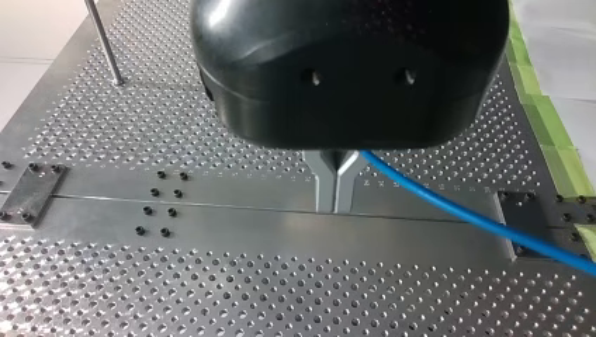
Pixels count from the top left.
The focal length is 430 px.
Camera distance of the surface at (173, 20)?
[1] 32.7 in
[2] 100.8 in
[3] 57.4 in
1
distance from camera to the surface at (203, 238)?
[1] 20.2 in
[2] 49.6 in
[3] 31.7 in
1
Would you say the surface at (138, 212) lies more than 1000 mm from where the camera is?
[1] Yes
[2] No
2
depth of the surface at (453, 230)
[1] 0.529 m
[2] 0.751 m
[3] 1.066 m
1
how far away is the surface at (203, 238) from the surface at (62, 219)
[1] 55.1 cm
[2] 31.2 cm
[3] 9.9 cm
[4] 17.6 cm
4
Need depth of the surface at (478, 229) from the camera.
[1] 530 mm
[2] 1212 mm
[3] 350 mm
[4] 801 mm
1
